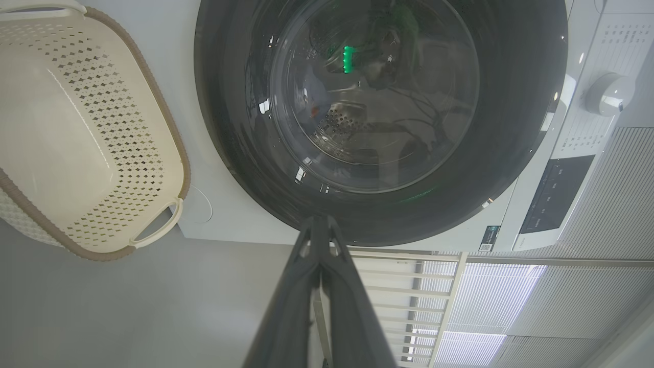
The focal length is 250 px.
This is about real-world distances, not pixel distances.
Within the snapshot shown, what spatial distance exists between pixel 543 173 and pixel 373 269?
1.347ft

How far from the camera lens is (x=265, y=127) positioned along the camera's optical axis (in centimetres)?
38.5

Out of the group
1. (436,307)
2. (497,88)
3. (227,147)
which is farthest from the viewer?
(436,307)

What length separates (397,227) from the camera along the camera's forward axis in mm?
403

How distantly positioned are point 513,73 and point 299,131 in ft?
0.981

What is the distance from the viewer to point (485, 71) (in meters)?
0.298

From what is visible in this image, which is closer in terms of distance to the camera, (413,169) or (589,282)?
(413,169)

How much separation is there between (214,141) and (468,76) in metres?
0.367

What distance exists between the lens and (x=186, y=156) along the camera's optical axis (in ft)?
1.433

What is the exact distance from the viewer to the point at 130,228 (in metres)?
0.370

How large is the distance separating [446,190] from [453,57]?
18.6cm

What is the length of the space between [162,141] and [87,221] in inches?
6.72

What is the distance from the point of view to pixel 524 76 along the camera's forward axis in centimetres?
27.5

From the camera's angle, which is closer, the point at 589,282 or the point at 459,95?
the point at 459,95

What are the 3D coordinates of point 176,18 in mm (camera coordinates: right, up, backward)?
(-213, 225, -332)

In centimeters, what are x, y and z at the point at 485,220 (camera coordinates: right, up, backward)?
(27.3, -7.1, -42.6)

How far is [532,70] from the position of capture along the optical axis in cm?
26.8

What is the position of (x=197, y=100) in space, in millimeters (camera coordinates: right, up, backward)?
(-209, 126, -389)

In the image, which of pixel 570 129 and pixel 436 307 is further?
pixel 436 307

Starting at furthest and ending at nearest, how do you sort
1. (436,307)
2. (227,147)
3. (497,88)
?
(436,307), (227,147), (497,88)

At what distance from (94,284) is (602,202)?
104.1 centimetres

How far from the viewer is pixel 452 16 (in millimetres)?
292

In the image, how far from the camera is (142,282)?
1.565 feet
